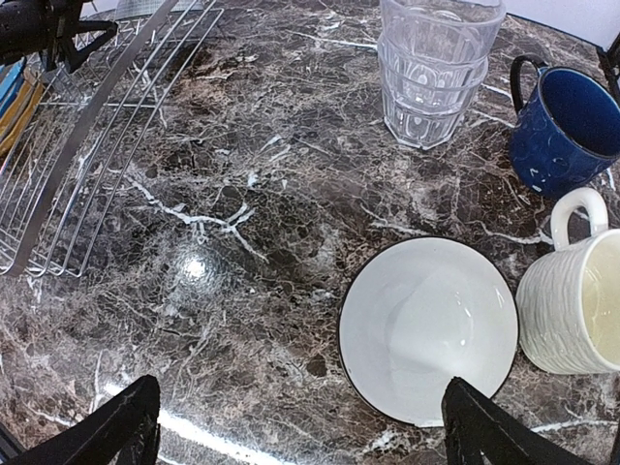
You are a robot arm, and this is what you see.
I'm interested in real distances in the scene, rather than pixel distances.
Query: How far do you reckon the point at (511, 177) is from the point at (420, 350)?
Result: around 18.7cm
Query: How far is the point at (582, 320) located from the point at (51, 352)?
Result: around 45.9cm
Query: I need to know which is nearer the camera, the point at (394, 342) or the point at (511, 177).
Result: the point at (394, 342)
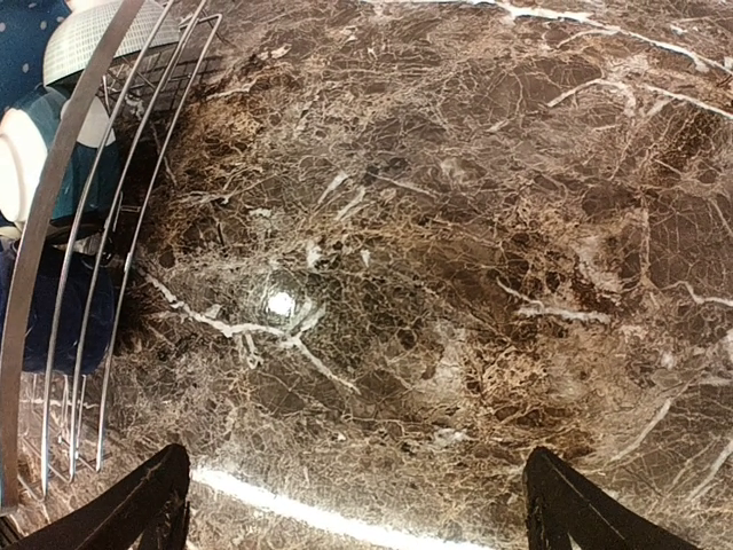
Query: How far do you reckon the point at (543, 301) is from the point at (178, 442)?
Result: around 23.7cm
Query: How far is the point at (94, 194) located from the point at (572, 293)?
Result: around 28.2cm
